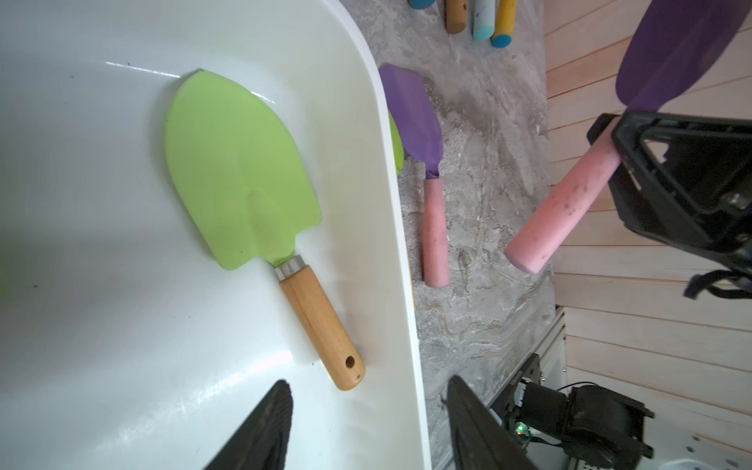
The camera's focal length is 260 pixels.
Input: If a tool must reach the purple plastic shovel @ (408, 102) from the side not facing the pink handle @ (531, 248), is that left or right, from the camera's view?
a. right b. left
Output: b
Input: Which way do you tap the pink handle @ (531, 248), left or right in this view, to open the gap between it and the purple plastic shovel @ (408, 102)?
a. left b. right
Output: b
